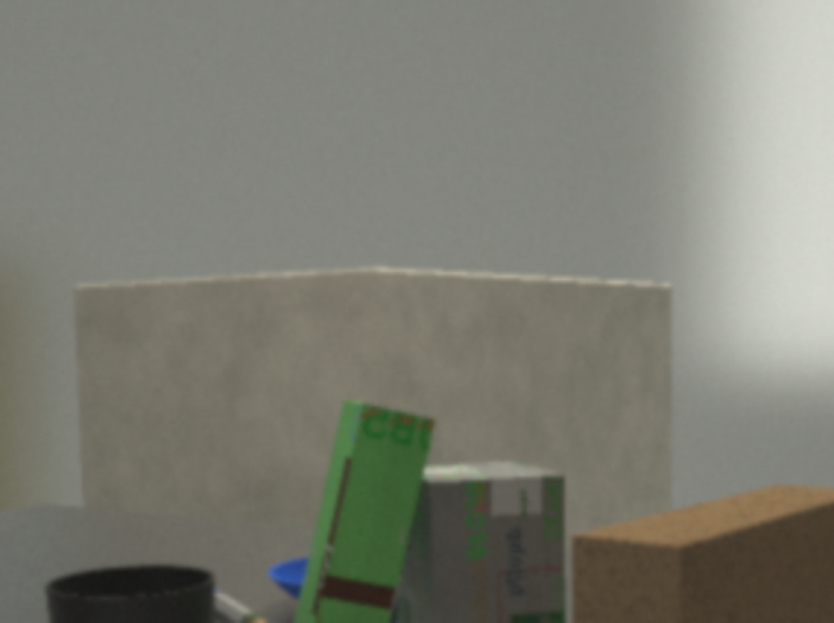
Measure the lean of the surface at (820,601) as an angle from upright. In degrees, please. 0
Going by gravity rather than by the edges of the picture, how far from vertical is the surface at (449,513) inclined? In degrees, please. 0
